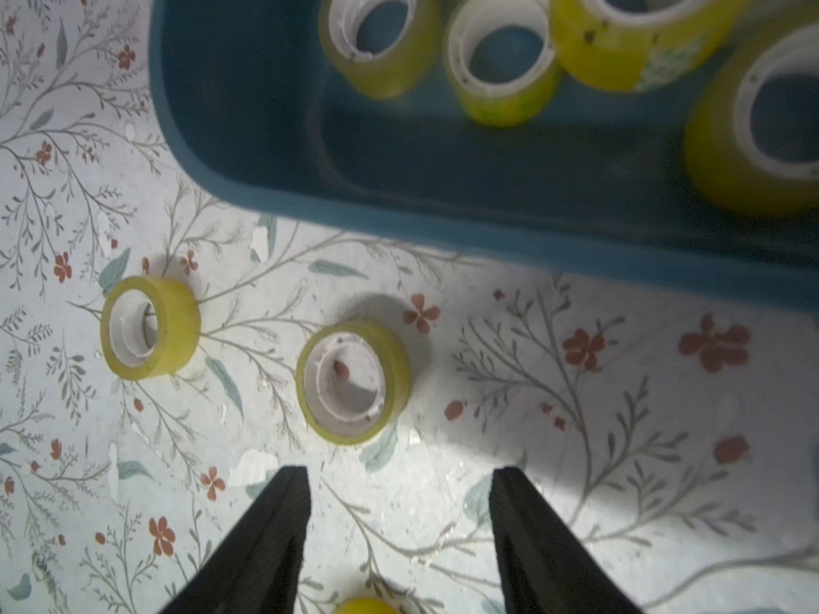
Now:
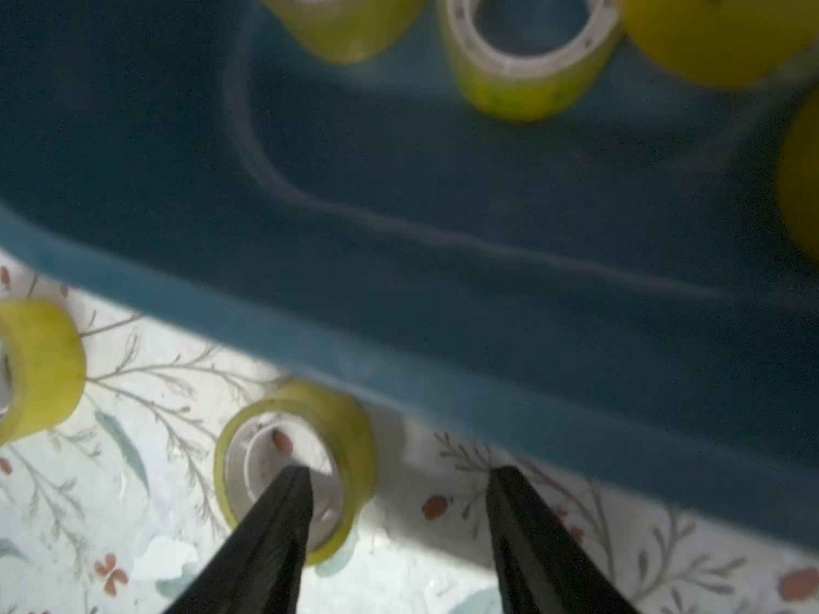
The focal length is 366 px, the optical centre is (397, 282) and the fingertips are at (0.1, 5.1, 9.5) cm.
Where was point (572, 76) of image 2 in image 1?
[529, 93]
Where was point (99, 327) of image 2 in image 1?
[210, 296]
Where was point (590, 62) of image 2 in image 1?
[541, 83]
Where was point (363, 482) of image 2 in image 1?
[399, 386]
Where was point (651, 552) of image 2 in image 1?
[617, 433]
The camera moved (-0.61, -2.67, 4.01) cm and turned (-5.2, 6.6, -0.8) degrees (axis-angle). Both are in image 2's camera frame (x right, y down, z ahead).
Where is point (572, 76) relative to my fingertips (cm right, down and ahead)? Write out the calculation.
Same point in image 1: (529, 93)
Lens distortion: small
With the camera's turn undone = (529, 93) rotated by (5.2, -6.6, 0.8) degrees = (491, 58)
Shift in x = 491 - 572 = -81 px
Pixels from centre = 491 - 397 = 94 px
Depth = (focal length * move right - pixels from centre * move ahead) / shift = (366 * (-0.61) - 94 * 4.01) / (-81) = (-223.26 - 376.94) / (-81) = -600.2 / (-81) = 7.4 cm
Right of the camera ≈ 3.6 cm
Down from the camera ≈ -3.9 cm
Offset = (right, down, depth) - fingertips = (3.6, -3.9, 7.4) - (0.1, 5.1, 9.5) = (3.5, -9.0, -2.1) cm
Would the fingertips close on that exact spot? no
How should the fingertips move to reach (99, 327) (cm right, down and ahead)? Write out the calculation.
Same point in image 1: (210, 296)
Lens distortion: small
With the camera's turn undone = (210, 296) rotated by (5.2, -6.6, 0.8) degrees = (153, 259)
Shift in y = 259 - 327 = -68 px
Pixels from centre = 259 - 282 = -23 px
Depth = (focal length * move down - pixels from centre * move ahead) / shift = (366 * (-2.67) - (-23) * 4.01) / (-68) = (-977.22 - (-92.23)) / (-68) = -884.99 / (-68) = 13.0 cm
Right of the camera = (x - centre x) * depth / focal length = (99 - 397) * 13.0 / 366 = -10.6 cm
Down from the camera = (y - centre y) * depth / focal length = (327 - 282) * 13.0 / 366 = 1.6 cm
Offset = (right, down, depth) - fingertips = (-10.6, 1.6, 13.0) - (0.1, 5.1, 9.5) = (-10.7, -3.5, 3.5) cm
Would the fingertips close on that exact spot? no
